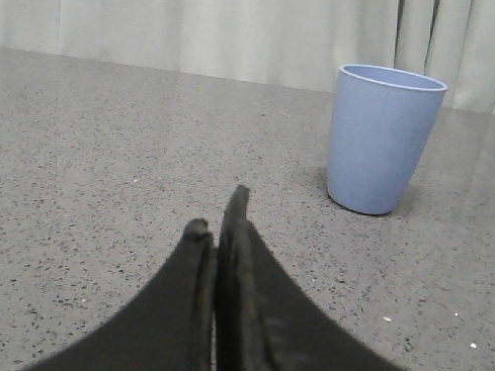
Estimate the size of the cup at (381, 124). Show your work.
Physical size ≈ 12.2 cm
Edge pixels: (360, 211), (395, 69)
Size in the image = √((395 - 360)² + (211 - 69)²) = 146 px
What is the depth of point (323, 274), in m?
0.303
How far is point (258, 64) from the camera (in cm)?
78.1
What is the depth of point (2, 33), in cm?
74.5
